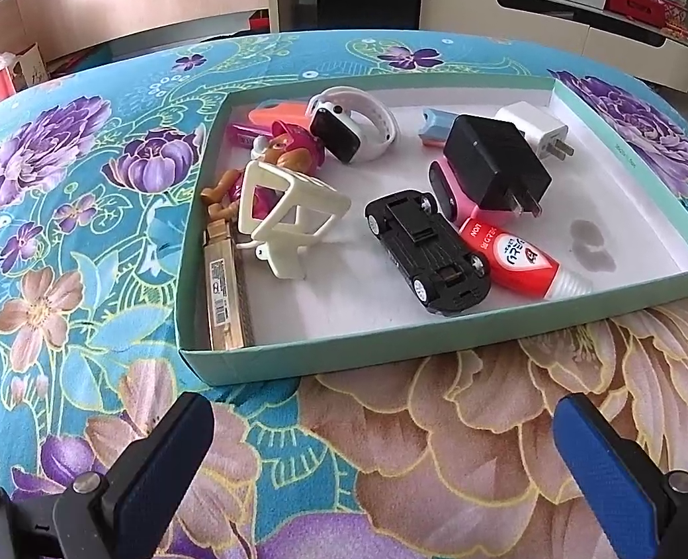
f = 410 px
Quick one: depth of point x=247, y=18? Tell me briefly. Close to 137.1 centimeters.
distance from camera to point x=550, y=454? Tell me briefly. Roughly 14.0 centimeters.
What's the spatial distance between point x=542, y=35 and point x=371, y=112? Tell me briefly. 134.2 centimeters
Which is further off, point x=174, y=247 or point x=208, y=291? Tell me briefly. That's point x=174, y=247.
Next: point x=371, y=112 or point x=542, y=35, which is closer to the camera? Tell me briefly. Looks like point x=371, y=112.
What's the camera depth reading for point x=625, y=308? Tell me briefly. 17.3 centimeters or so.
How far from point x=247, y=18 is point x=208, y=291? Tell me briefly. Estimated: 163.4 centimeters.
